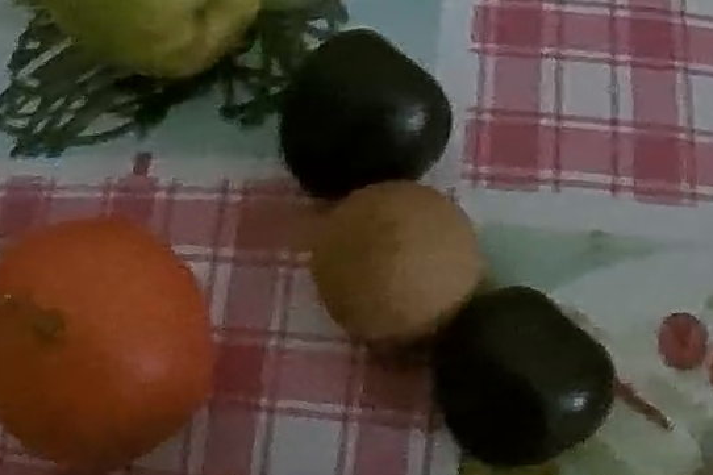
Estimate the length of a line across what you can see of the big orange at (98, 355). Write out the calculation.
Actual span ≈ 3.8 cm
Opposite edges: (36, 229), (147, 452)
Span in the image = √((147 − 36)² + (452 − 229)²) = 249 px
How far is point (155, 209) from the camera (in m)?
0.146
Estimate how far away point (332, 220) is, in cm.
12.1
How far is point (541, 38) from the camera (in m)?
0.142
